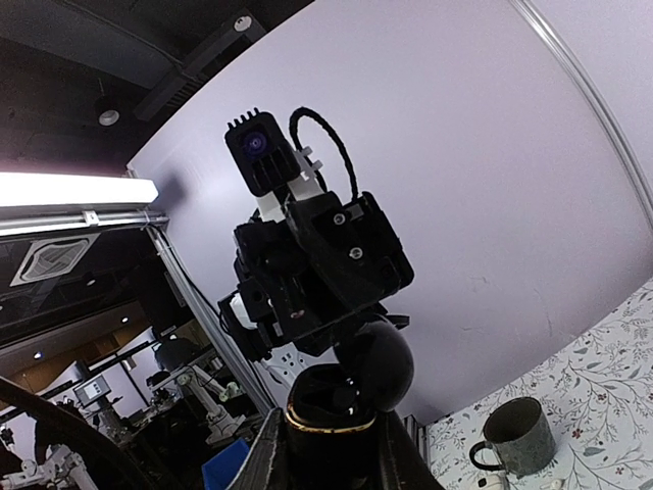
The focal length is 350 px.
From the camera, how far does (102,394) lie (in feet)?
8.568

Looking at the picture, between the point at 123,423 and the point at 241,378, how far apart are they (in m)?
2.882

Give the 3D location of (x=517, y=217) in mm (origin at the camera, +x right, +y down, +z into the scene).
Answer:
(390, -52, 640)

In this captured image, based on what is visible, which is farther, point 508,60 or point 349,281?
point 508,60

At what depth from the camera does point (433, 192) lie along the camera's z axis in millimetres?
673

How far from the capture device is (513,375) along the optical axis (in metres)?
0.668

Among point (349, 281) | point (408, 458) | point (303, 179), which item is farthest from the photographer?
point (303, 179)

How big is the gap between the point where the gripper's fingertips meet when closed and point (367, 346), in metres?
0.031

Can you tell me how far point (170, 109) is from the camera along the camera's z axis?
9.115 ft

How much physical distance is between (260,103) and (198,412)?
361.4 cm

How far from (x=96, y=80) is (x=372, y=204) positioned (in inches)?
111.09

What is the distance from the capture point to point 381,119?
0.680 meters

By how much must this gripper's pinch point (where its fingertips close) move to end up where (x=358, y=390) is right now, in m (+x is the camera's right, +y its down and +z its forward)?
(0.006, -0.018, -0.017)

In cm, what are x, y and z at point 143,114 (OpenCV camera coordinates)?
(-159.5, -110.9, 258.2)

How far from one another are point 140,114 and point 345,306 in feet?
10.231

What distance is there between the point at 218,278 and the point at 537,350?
2.473 ft

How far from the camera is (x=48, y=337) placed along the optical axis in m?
3.615

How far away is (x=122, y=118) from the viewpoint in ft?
8.368

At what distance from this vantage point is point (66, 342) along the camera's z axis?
3942 millimetres

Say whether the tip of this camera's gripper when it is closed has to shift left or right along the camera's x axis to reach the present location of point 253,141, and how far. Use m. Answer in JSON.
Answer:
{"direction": "left", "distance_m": 0.048}

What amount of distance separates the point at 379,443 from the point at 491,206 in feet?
2.215

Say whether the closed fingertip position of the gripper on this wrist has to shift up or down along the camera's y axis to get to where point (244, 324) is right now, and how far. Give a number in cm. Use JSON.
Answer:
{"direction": "down", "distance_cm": 7.1}

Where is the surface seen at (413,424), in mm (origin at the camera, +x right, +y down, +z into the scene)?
(195, 410, 700)

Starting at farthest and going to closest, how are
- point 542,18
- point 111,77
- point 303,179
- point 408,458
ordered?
point 111,77 > point 542,18 > point 303,179 > point 408,458

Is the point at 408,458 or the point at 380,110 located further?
the point at 380,110

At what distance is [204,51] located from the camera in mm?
2411

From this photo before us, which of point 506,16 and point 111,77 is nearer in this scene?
point 506,16
